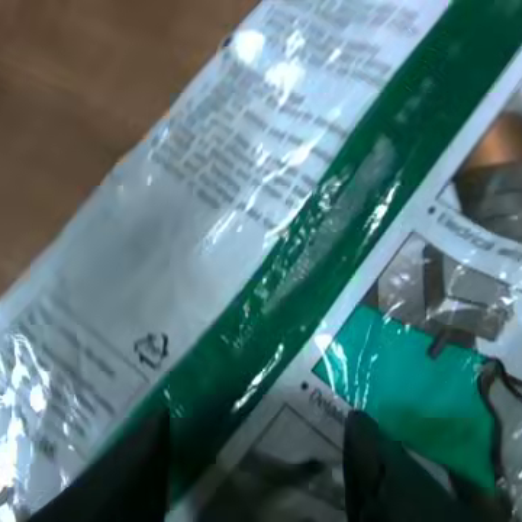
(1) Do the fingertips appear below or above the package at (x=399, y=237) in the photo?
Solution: The fingertips appear below the package at (x=399, y=237) in the photo.
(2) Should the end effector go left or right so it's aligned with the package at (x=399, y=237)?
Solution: Right, that's it.
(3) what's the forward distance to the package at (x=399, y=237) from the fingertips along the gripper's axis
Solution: Estimated 24 mm.
